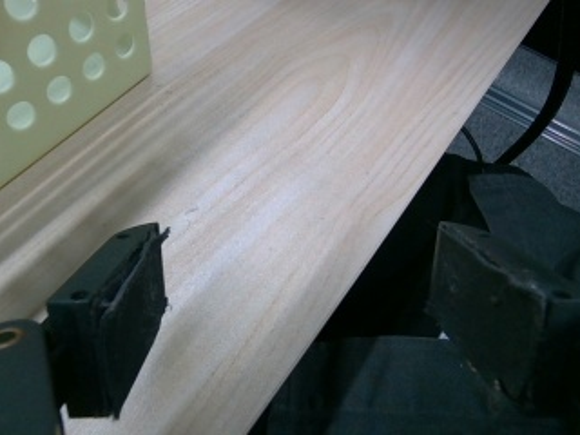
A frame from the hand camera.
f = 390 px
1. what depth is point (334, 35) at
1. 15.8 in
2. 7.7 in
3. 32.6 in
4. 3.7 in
2
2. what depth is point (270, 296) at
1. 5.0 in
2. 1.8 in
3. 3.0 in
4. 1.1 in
1
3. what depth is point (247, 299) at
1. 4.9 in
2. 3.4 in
1
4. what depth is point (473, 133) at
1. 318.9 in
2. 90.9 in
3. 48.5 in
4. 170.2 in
3
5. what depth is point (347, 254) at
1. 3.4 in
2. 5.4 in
2
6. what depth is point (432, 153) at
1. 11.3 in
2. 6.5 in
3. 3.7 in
2
